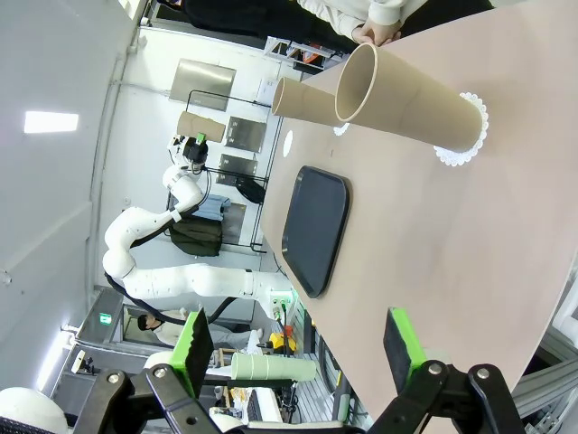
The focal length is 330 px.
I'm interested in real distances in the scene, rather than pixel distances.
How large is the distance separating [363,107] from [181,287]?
3.405 ft

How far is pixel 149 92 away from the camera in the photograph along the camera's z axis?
3.94 metres

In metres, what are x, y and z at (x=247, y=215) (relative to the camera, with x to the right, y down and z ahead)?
(-0.599, -0.141, 4.672)

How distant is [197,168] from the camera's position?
120.1cm

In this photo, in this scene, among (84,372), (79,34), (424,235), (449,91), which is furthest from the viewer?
(84,372)

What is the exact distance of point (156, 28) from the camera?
3.72 meters

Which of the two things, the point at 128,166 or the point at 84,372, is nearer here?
the point at 84,372

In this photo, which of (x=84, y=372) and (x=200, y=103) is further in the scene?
(x=200, y=103)

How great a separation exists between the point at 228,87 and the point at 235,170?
116.2cm

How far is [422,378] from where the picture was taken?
93 mm

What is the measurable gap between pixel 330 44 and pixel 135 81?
291.2 centimetres

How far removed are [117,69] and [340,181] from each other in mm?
4259

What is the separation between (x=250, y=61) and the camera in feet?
13.55

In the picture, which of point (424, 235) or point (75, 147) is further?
point (75, 147)

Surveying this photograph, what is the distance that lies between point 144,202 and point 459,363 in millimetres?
4589

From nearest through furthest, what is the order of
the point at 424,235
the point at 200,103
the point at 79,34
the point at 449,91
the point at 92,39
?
the point at 449,91, the point at 424,235, the point at 79,34, the point at 92,39, the point at 200,103

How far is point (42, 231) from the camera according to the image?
8.187ft

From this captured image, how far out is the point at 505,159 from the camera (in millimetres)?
289

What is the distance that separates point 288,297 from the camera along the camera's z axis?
3.893 ft

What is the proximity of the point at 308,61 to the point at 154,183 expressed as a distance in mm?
2583

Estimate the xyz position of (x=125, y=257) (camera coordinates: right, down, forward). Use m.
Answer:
(-0.607, 0.117, 1.100)

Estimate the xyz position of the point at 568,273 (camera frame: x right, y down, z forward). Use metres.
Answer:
(0.239, 0.041, 0.205)

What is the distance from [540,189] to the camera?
0.24 m
